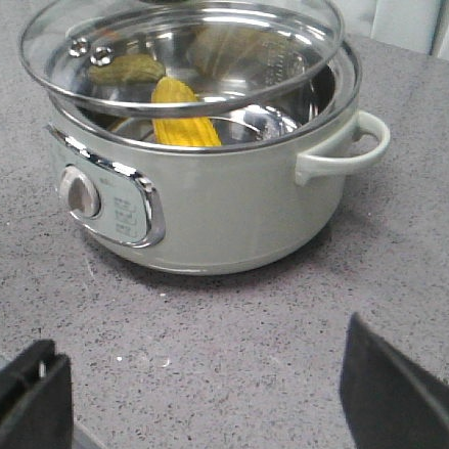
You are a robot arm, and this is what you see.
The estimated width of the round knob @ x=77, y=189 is 3.7 cm.
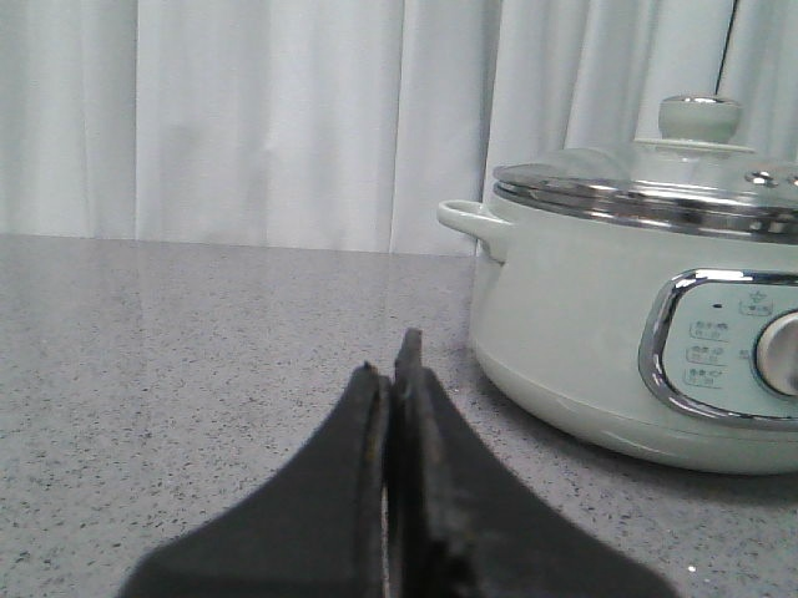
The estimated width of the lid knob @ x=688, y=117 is 2.5 cm.
